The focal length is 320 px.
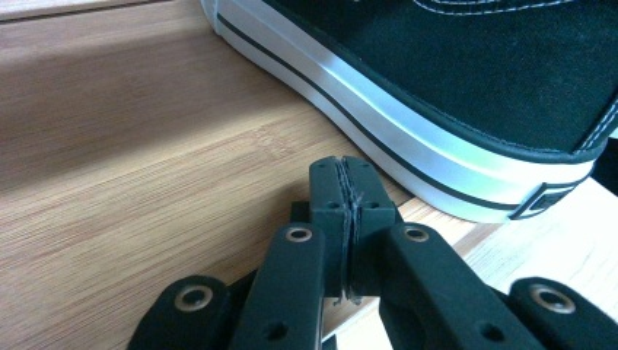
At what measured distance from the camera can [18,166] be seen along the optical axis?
0.111 metres

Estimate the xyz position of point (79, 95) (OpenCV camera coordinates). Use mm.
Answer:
(-100, -35, 137)

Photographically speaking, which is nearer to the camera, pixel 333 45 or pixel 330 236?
pixel 330 236

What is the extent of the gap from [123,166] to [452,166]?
11.4 centimetres

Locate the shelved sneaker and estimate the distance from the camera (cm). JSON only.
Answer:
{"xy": [467, 94], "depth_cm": 9.0}

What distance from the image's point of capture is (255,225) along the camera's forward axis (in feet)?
0.352

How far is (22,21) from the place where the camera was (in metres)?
0.168

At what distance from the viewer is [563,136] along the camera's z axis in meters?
0.085

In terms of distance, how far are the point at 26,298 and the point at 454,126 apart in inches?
5.10

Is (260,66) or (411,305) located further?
(260,66)

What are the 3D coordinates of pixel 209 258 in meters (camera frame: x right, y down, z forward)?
(-0.031, 0.026, 0.098)

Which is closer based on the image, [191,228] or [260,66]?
[191,228]

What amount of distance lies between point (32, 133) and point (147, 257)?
0.248 ft

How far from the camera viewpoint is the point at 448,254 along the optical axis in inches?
2.49

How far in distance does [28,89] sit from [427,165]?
0.548 ft

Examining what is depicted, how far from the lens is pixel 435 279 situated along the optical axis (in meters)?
0.057

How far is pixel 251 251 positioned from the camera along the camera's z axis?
101 millimetres

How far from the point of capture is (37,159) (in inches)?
4.50
